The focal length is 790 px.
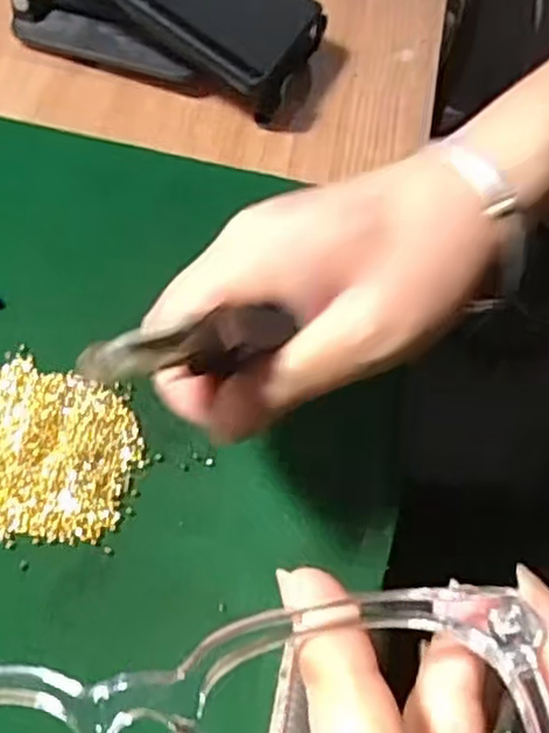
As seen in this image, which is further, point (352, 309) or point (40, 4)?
point (40, 4)

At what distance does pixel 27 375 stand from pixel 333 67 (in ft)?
0.82

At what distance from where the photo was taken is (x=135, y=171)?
389 millimetres

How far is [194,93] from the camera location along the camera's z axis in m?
0.42

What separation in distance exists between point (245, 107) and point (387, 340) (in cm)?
23.0

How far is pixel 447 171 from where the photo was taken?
232mm

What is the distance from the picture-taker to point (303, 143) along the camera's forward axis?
41.1 cm

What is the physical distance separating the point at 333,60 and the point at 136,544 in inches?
11.56

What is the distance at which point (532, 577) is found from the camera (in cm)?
16.3

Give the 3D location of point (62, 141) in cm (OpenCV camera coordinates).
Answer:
(-10.7, -11.0, 39.0)

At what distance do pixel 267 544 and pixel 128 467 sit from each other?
6.0cm

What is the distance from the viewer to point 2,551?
274 millimetres

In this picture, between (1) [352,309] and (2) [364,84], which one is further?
(2) [364,84]

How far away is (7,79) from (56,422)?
207 mm

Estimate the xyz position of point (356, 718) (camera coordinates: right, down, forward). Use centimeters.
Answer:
(1.4, 6.2, 13.7)

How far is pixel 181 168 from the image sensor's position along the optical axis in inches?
15.39

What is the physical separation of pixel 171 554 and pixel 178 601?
0.02 m

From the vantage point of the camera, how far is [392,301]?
222 millimetres

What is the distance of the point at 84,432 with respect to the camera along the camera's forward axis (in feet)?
0.98

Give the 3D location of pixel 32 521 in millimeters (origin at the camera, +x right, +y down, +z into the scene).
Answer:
(-91, 58, 278)
